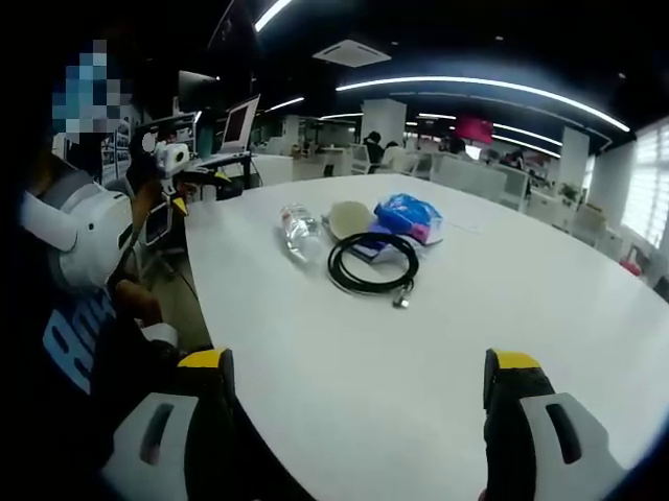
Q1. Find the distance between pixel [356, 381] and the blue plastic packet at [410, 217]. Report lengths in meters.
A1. Approximately 0.317 m.

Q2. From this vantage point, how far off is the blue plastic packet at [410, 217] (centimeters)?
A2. Approximately 41.1 cm.

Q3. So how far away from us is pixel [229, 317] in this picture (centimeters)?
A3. Approximately 22.2 cm.

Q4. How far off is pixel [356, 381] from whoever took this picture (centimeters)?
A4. Approximately 17.4 cm.

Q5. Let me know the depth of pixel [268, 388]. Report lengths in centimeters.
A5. Approximately 15.6 cm.

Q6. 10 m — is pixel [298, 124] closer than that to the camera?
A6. Yes.

